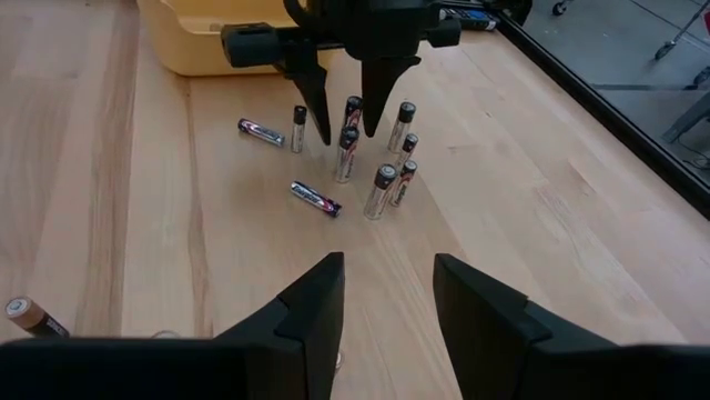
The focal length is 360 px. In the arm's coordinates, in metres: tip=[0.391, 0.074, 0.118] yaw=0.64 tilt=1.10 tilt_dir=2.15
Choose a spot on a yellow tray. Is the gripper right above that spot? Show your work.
Yellow tray: at (173, 18)
Going straight down, the gripper lands at: (347, 383)
Offset right in the picture ≈ -0.167 m
Offset up in the picture ≈ 0.264 m
Picture right, in the arm's axes = (cos(yaw), sin(yaw)) = (cos(0.64), sin(0.64)) = (0.802, 0.597)
Picture up, in the arm's axes = (-sin(yaw), cos(yaw)) = (-0.597, 0.802)
Move = offset right * picture right + offset up * picture up = -0.167 * (0.802, 0.597) + 0.264 * (-0.597, 0.802) = (-0.292, 0.112) m
Goal = tip + move = (0.391, 0.074) + (-0.292, 0.112) = (0.099, 0.186) m
Length of the move = sqrt((-0.292)^2 + 0.112^2) = 0.313 m
Lined up (within 0.02 m)? 0.313 >= 0.02, so no
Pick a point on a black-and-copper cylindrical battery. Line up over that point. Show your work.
Black-and-copper cylindrical battery: at (407, 109)
Going straight down, the gripper lands at: (347, 383)
Offset right in the picture ≈ 0.041 m
Offset up in the picture ≈ 0.205 m
Picture right, in the arm's axes = (cos(yaw), sin(yaw)) = (cos(0.64), sin(0.64)) = (0.802, 0.597)
Picture up, in the arm's axes = (-sin(yaw), cos(yaw)) = (-0.597, 0.802)
Move = offset right * picture right + offset up * picture up = 0.041 * (0.802, 0.597) + 0.205 * (-0.597, 0.802) = (-0.090, 0.189) m
Goal = tip + move = (0.391, 0.074) + (-0.090, 0.189) = (0.301, 0.263) m
Length of the move = sqrt((-0.090)^2 + 0.189^2) = 0.209 m
Lined up to begin with (within 0.02 m)? 0.209 >= 0.02, so no
